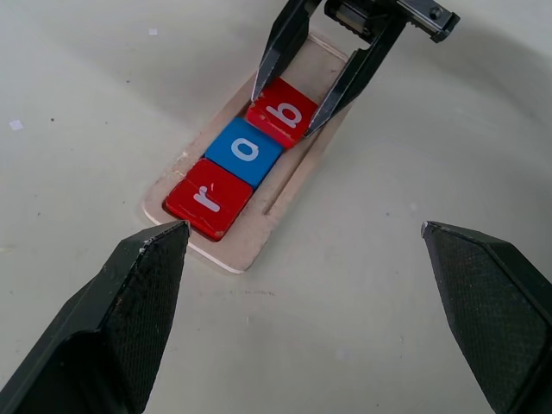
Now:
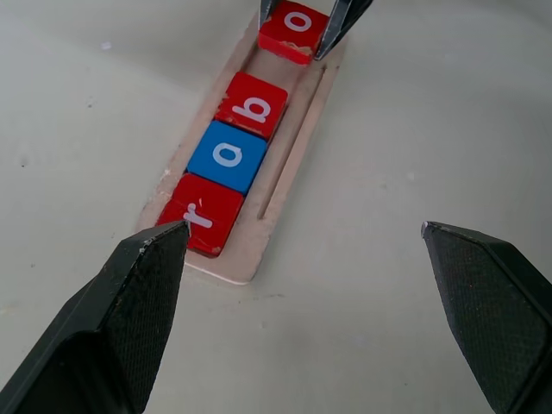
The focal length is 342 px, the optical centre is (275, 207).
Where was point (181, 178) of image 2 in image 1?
[197, 162]
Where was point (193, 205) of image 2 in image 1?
[205, 188]
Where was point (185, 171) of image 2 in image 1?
[202, 156]
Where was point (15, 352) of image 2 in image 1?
[0, 296]
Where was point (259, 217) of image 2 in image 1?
[264, 213]
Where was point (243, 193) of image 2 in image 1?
[253, 187]
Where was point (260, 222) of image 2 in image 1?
[264, 217]
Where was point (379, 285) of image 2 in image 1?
[367, 299]
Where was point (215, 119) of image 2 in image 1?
[238, 116]
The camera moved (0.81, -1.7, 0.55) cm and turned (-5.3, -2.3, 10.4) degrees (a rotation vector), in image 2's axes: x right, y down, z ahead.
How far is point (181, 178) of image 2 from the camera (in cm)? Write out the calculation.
In image 1: (197, 162)
Lens distortion: small
Without the rotation = (197, 162) rotated by (5.3, 2.3, -10.4) degrees = (200, 144)
Disparity in y = 144 - 178 = -34 px
Pixels from centre = 144 - 207 = -63 px
Depth = (focal length * move down - pixels from centre * move ahead) / disparity = (342 * (-1.7) - (-63) * 0.55) / (-34) = (-581.4 - (-34.65)) / (-34) = -546.75 / (-34) = 16.1 cm
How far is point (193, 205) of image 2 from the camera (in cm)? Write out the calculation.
In image 1: (205, 188)
Lens distortion: small
Without the rotation = (205, 188) rotated by (5.3, 2.3, -10.4) degrees = (214, 168)
Disparity in y = 168 - 205 = -37 px
Pixels from centre = 168 - 207 = -39 px
Depth = (focal length * move down - pixels from centre * move ahead) / disparity = (342 * (-1.7) - (-39) * 0.55) / (-37) = (-581.4 - (-21.45)) / (-37) = -559.95 / (-37) = 15.1 cm
